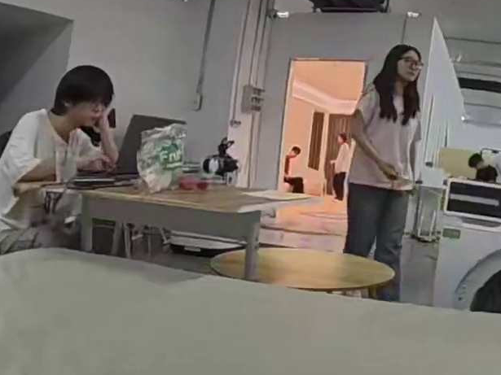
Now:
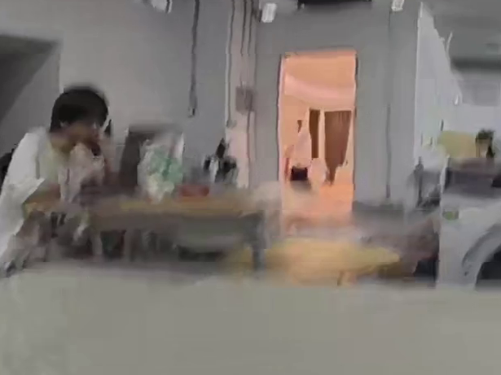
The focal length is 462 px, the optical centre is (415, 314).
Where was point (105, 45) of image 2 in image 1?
[117, 29]
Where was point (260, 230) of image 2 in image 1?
[255, 232]
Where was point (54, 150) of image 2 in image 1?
[54, 131]
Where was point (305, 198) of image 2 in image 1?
[301, 205]
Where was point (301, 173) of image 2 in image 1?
[297, 181]
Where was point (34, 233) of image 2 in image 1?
[25, 216]
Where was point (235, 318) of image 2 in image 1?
[225, 321]
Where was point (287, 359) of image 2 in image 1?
[277, 371]
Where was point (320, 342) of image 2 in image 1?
[311, 356]
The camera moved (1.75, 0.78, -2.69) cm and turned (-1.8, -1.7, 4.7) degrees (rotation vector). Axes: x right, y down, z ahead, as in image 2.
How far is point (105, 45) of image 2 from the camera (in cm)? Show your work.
In image 1: (117, 29)
Lens distortion: too large to triangulate
Estimated depth ≈ 388.5 cm
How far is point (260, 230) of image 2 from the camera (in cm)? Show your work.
In image 1: (255, 232)
Lens distortion: too large to triangulate
Estimated depth ≈ 135.1 cm
